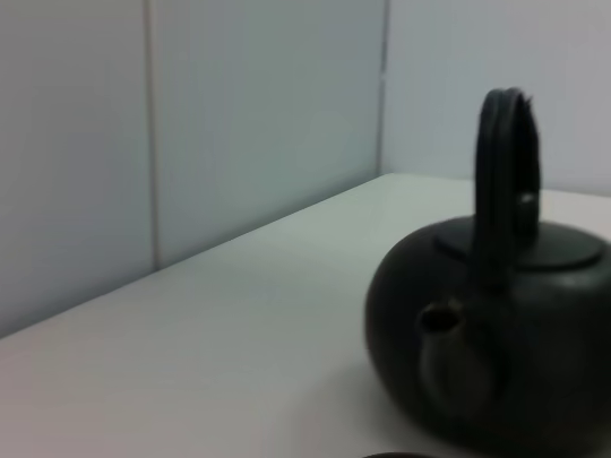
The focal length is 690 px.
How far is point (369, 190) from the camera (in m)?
0.753
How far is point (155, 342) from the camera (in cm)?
41.7
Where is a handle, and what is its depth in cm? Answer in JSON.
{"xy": [506, 153], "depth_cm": 28.0}
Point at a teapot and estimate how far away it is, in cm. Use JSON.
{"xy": [489, 304], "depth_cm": 27.6}
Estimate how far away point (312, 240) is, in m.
0.593
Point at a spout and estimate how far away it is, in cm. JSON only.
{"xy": [458, 378], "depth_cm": 25.2}
